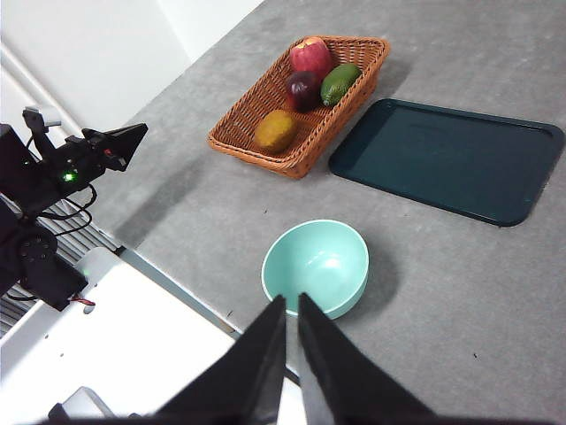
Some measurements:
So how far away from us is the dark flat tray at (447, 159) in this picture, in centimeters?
51.9

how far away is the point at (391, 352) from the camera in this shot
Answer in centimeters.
40.0

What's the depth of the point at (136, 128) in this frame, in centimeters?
57.6

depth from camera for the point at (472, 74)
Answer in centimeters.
60.8

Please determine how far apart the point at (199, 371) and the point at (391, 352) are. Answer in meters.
0.217

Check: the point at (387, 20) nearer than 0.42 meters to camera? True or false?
False

